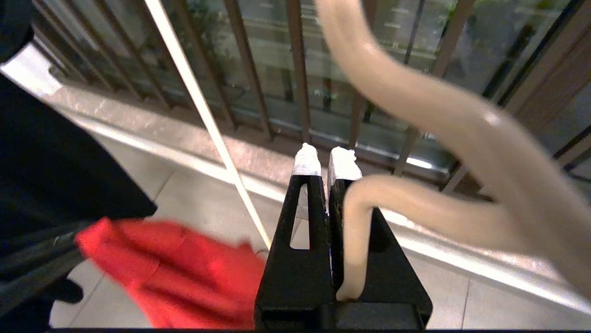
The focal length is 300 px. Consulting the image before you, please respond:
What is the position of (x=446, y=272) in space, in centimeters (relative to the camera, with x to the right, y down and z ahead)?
(50.0, 35.2, 99.5)

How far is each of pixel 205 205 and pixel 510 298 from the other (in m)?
1.136

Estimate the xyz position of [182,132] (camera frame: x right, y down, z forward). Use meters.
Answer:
(-0.416, -0.125, 1.117)

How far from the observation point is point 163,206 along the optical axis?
4.249ft

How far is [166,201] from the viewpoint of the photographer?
4.277 feet

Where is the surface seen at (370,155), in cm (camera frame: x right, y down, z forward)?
(21.0, -3.0, 85.0)

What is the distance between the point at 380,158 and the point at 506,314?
0.642 metres

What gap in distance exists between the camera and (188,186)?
4.347 feet

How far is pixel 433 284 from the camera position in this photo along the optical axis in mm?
981

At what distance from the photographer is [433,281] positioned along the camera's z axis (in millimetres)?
985

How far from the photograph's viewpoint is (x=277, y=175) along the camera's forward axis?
0.958 m

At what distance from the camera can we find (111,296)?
106.4cm

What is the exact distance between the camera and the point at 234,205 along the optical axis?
1.258 metres

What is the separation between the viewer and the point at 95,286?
1.088 m
